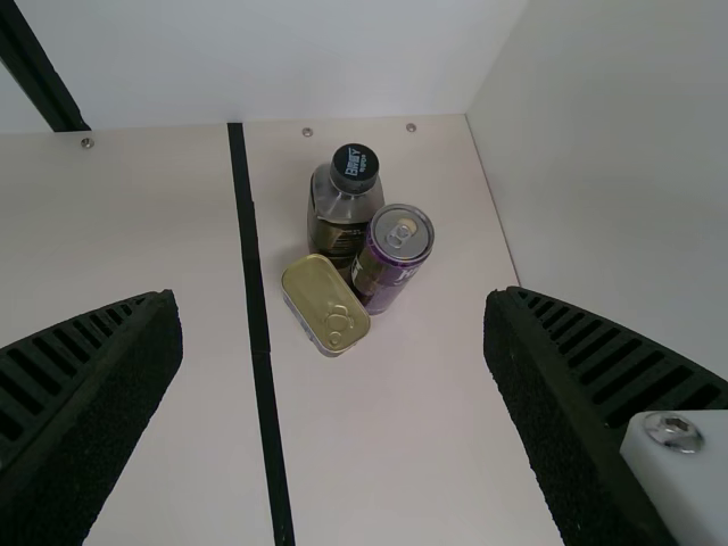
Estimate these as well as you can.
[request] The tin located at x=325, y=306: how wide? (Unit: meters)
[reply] Roughly 0.059 m
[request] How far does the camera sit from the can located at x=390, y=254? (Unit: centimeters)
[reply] Roughly 36.1 cm
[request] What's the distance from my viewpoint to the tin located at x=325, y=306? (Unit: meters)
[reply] Roughly 0.441 m
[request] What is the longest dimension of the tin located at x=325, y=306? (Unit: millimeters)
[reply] Roughly 101 mm
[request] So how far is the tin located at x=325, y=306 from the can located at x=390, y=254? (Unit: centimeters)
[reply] Roughly 11.1 cm
